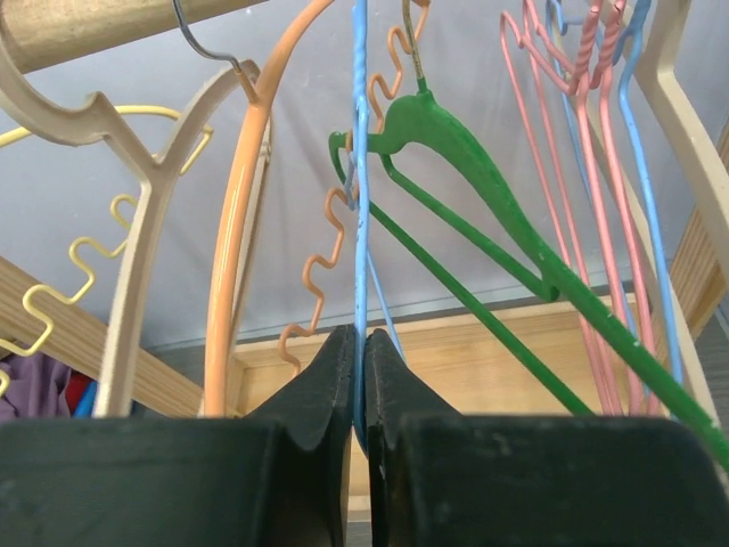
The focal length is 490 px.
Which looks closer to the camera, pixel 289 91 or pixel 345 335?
pixel 345 335

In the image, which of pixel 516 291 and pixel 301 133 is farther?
pixel 516 291

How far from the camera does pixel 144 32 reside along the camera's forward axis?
20.5 cm

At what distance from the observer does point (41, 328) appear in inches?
15.86

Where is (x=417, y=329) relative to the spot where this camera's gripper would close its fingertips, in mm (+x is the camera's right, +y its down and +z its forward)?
(75, 57, 525)

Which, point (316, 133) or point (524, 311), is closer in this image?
point (316, 133)

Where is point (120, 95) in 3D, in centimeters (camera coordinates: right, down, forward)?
(-25.3, -18.5, 51.0)

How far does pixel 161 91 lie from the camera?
0.508 metres

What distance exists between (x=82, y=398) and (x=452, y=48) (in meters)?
0.623

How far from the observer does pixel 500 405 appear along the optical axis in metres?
0.618

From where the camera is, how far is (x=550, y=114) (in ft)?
1.672

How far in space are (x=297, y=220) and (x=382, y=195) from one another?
11.4 cm

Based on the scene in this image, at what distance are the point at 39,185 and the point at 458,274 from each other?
22.06 inches

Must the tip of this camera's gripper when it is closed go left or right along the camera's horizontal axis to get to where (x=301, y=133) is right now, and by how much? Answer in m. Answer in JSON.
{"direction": "left", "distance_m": 0.067}

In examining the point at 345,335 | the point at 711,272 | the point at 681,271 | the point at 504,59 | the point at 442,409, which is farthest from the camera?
the point at 504,59

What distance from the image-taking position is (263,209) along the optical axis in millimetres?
626

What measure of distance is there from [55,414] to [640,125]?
77.5cm

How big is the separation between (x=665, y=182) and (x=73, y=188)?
717mm

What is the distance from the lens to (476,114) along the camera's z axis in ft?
1.724

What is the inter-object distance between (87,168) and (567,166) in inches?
21.99

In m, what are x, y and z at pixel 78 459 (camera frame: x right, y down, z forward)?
(-0.019, 0.012, 0.032)

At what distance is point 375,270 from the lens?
2.340ft

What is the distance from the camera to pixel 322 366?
10.7 cm

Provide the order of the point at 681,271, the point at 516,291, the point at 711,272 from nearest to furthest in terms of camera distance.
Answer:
the point at 711,272 → the point at 681,271 → the point at 516,291

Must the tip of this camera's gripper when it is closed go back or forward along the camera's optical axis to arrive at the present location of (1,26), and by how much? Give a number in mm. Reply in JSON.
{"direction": "forward", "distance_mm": 54}

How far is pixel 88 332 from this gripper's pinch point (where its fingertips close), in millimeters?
394

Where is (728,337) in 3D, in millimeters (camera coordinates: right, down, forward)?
(450, 80, 598)
